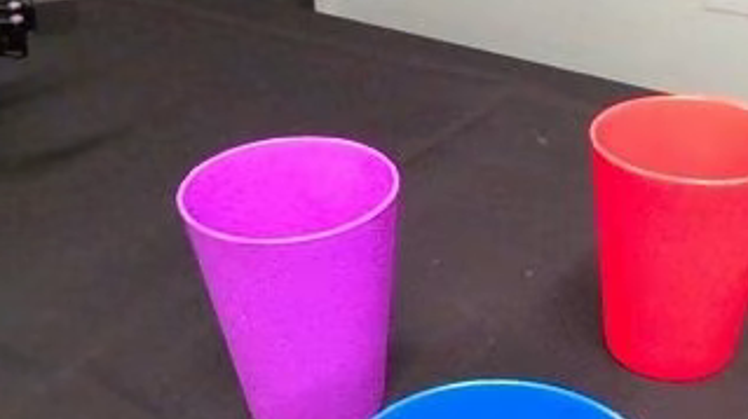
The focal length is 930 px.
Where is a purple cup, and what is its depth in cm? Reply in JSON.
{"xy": [289, 216], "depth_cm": 30.2}
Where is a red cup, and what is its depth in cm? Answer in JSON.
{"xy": [711, 141], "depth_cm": 31.8}
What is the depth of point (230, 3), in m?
0.68
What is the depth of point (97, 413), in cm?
30.4
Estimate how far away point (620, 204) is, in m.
0.28
